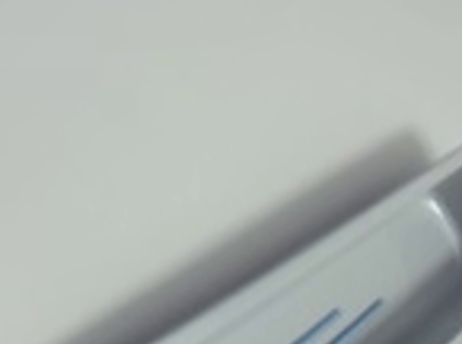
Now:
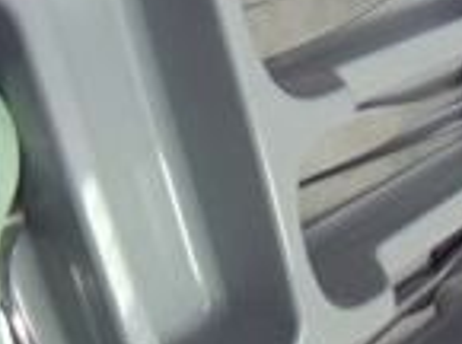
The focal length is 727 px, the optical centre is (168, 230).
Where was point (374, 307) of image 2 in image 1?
out of view
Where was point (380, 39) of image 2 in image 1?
out of view
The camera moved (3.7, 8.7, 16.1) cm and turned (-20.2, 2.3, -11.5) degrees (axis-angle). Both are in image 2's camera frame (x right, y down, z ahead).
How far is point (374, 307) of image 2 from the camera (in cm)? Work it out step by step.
In image 1: out of view, so can't triangulate
Estimated depth ≈ 21.7 cm
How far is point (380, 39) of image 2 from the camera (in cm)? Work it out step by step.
In image 1: out of view, so can't triangulate
Estimated depth ≈ 24.9 cm
